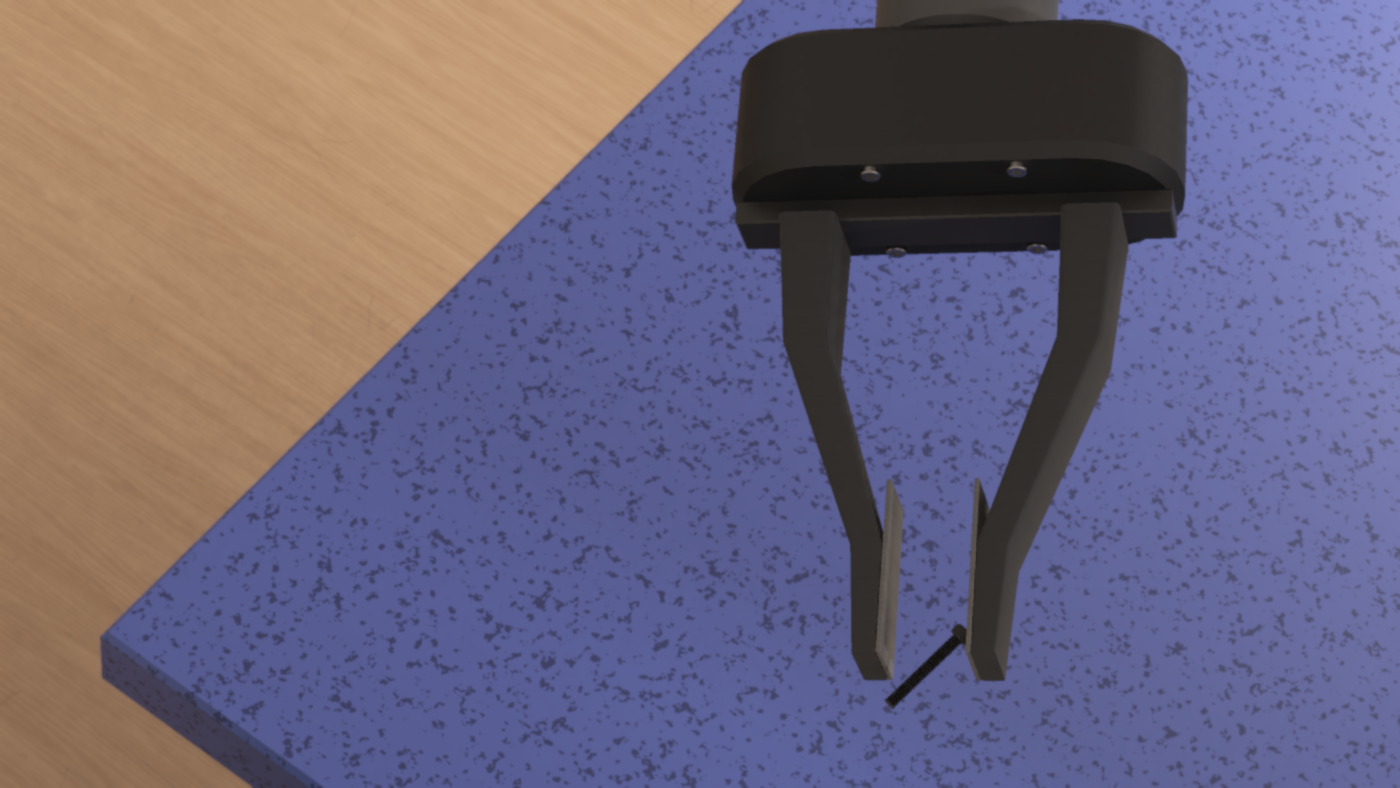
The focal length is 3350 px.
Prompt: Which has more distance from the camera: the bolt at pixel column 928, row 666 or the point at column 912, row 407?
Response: The point at column 912, row 407 is more distant.

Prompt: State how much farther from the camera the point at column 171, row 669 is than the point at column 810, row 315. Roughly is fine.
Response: by 27 cm

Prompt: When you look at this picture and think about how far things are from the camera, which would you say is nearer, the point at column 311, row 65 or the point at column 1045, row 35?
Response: Closer: the point at column 1045, row 35

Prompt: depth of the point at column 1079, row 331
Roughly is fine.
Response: Maybe 75 cm.

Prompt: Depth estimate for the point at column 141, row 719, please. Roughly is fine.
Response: About 195 cm from the camera.

